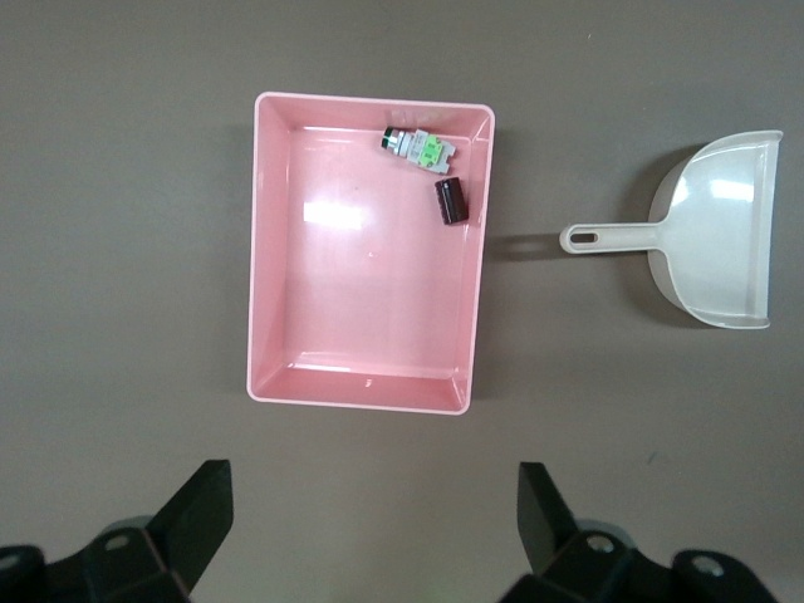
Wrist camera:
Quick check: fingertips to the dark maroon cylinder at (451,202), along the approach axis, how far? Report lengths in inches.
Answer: 16.5 inches.
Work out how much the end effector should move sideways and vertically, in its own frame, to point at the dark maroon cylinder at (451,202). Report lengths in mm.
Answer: 63 millimetres to the right / 148 millimetres up.
